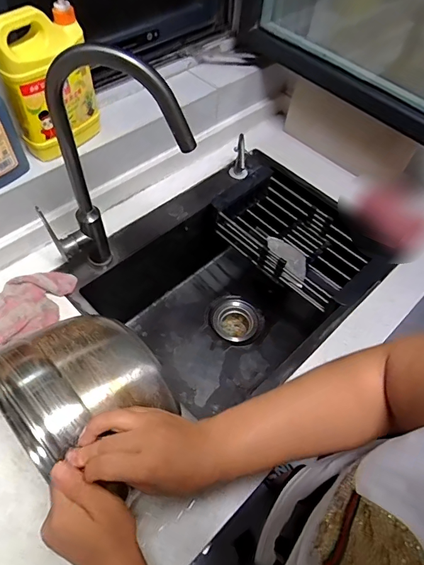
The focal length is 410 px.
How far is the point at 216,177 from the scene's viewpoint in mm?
923

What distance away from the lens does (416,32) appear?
1025mm

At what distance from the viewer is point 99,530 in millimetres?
345

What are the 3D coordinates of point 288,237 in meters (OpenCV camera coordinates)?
(0.176, -0.104, 0.935)

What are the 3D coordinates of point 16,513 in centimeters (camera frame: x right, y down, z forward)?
(-25.5, 30.2, 53.1)

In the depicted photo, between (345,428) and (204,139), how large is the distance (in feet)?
2.37

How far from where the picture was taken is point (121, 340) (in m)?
0.47

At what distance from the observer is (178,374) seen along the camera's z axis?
0.86 metres

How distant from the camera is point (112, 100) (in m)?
0.82

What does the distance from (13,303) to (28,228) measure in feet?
0.48

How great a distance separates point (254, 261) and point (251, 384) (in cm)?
26.3

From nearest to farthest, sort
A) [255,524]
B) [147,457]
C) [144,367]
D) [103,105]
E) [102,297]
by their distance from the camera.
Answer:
[147,457]
[144,367]
[103,105]
[102,297]
[255,524]

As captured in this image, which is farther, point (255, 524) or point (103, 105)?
point (255, 524)

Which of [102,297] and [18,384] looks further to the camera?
[102,297]

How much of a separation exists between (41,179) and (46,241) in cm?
11.8

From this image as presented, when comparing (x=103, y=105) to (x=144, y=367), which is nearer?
(x=144, y=367)

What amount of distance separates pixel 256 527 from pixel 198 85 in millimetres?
1082

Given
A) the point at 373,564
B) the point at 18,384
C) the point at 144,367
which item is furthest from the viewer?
the point at 144,367

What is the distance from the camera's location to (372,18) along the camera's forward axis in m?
0.95

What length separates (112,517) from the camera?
1.159 feet

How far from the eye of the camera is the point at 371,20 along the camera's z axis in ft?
3.15

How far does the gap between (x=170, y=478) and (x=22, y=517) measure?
12.55 inches

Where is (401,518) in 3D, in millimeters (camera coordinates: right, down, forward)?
(115, 144, 248)
